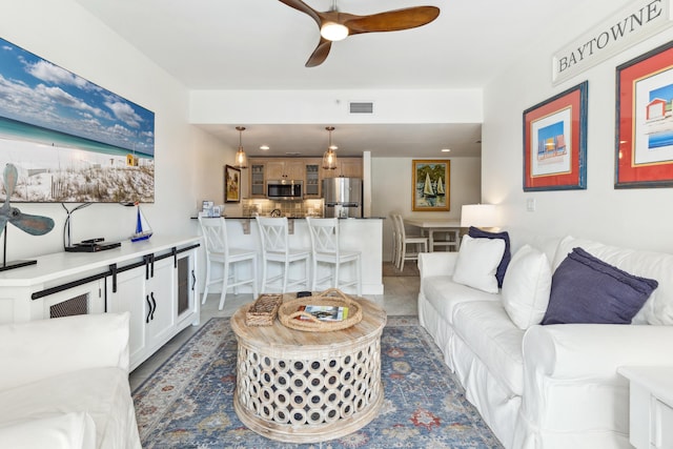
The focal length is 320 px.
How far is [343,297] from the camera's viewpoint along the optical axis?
2174mm

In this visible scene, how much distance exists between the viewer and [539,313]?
5.67 ft

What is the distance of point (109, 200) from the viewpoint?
2479 millimetres

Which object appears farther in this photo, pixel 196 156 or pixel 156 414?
pixel 196 156

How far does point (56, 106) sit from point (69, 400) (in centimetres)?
182

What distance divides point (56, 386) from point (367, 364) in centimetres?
132

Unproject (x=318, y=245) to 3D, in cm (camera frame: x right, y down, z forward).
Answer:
(-23, 26, 402)

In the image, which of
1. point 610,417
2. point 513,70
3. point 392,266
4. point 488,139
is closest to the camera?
point 610,417

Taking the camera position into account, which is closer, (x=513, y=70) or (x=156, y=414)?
(x=156, y=414)

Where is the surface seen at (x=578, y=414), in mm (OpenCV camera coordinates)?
(939, 737, 1245)

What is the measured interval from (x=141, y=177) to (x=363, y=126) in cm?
256

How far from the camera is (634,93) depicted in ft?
5.85

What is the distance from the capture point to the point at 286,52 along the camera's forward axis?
9.46ft

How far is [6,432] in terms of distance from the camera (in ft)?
2.18

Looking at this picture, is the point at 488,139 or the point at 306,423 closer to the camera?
the point at 306,423

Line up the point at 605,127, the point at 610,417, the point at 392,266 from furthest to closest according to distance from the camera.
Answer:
the point at 392,266 > the point at 605,127 > the point at 610,417

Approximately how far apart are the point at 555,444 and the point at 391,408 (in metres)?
0.79

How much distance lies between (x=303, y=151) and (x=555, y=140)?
443 centimetres

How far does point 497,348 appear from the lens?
5.25ft

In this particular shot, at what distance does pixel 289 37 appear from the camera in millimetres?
2633

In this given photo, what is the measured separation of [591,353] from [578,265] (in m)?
0.65

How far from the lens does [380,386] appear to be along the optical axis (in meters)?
1.94

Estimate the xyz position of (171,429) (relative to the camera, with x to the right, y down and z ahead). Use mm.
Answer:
(-835, 1040, 1631)
